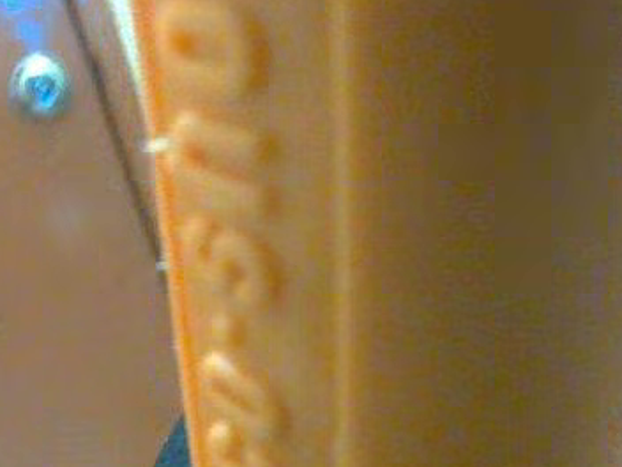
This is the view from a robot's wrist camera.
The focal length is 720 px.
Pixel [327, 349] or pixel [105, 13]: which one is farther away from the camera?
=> pixel [105, 13]
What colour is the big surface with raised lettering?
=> It is orange.
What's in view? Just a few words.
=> Orange embossed plastic-looking surface, brown panel, shiny round stud
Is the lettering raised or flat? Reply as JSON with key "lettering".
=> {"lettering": "raised"}
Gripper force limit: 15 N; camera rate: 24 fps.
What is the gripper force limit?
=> The gripper force limit is 15 N.
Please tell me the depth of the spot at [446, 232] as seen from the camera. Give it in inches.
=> 2.0
